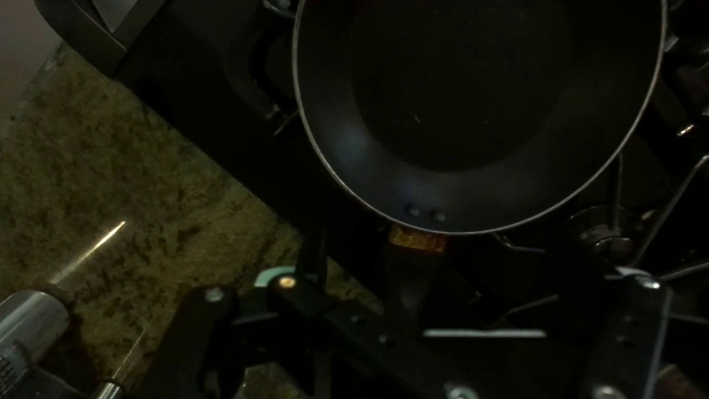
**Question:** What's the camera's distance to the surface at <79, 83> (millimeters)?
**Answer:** Looks like 311 mm.

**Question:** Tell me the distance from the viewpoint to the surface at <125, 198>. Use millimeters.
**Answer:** 345 mm.

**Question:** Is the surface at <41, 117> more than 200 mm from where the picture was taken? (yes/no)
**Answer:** yes

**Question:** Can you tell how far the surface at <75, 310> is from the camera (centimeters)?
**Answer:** I'd say 38.4 cm.

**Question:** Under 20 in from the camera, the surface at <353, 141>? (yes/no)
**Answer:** yes

